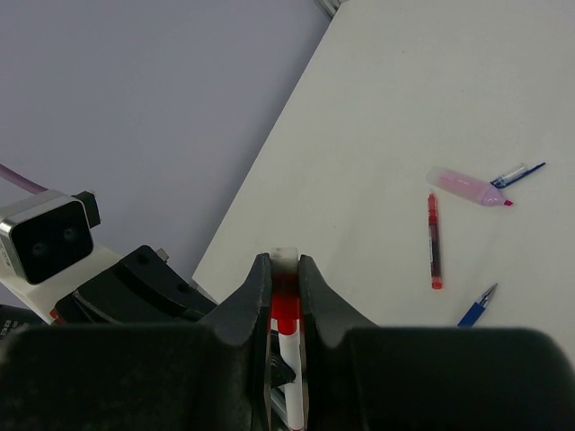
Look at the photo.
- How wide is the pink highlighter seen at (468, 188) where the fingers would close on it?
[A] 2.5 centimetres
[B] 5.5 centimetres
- A
